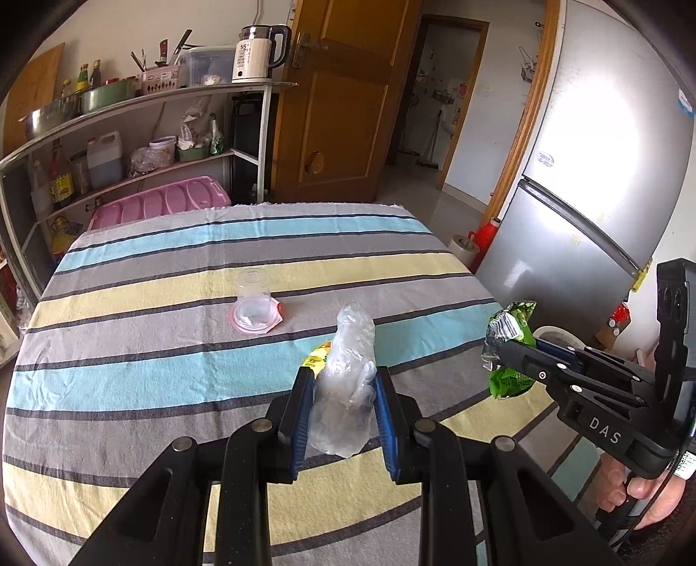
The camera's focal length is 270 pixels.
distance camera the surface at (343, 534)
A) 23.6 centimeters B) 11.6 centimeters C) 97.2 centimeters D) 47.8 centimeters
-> B)
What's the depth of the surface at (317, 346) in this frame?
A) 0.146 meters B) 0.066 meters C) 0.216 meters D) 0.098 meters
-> C)
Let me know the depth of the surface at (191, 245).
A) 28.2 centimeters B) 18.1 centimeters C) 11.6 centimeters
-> A)
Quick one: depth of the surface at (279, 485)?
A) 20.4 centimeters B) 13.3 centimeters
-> B)
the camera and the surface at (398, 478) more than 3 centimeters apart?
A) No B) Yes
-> B)
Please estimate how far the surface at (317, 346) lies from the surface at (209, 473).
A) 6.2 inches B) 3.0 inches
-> A)
